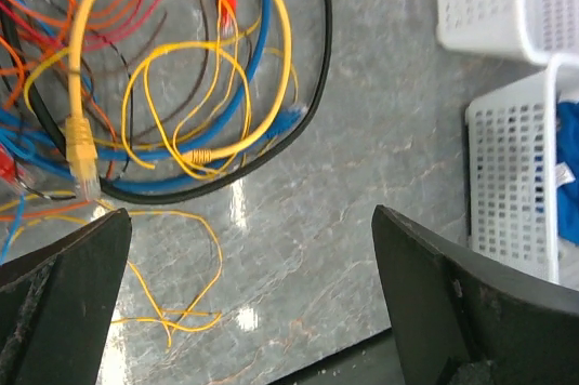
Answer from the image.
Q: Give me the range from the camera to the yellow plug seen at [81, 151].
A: Around 21.8 cm.
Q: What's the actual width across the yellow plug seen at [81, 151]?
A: Around 1.4 cm.
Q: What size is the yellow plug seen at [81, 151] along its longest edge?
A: Around 4.3 cm.
